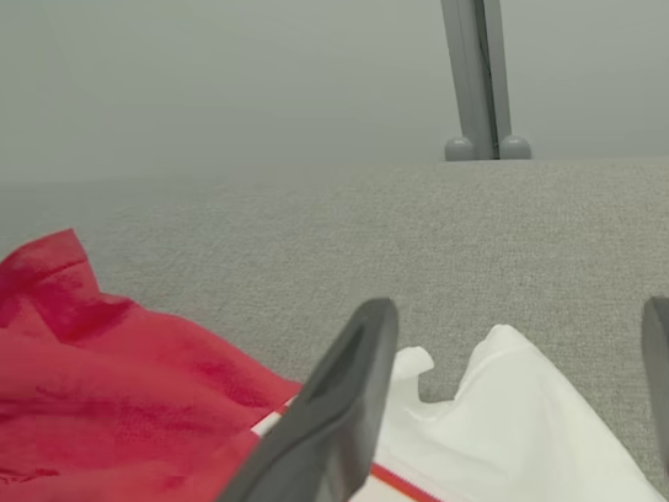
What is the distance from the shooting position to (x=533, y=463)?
181 millimetres

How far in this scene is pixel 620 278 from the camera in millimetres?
280

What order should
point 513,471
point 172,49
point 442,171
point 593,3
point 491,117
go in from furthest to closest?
point 172,49
point 491,117
point 593,3
point 442,171
point 513,471

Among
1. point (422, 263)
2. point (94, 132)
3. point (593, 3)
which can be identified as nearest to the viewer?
point (422, 263)

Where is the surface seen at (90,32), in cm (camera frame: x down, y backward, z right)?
(-27.5, -87.3, -29.6)

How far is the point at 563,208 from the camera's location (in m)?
0.354

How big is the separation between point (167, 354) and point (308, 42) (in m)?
0.569

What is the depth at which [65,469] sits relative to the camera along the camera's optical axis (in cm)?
24.2

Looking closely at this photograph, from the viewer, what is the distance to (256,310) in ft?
1.089

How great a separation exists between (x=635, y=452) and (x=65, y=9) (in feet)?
2.873

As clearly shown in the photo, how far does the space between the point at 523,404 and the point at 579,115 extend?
23.19 inches

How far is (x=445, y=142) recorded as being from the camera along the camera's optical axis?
78.5 centimetres

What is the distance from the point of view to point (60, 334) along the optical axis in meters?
0.319

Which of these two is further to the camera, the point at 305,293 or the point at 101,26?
the point at 101,26

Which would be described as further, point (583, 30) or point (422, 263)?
point (583, 30)

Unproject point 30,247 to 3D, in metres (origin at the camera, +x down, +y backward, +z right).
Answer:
(-0.001, -0.327, -0.135)

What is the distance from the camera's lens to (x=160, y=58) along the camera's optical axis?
2.824 feet

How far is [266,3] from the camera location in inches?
30.12

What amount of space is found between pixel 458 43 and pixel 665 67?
0.801 feet

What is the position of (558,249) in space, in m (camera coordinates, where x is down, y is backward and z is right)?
(-0.001, -0.314, 0.120)

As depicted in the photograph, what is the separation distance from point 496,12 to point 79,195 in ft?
1.479

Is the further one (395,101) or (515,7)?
(395,101)

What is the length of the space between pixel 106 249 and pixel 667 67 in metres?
0.582
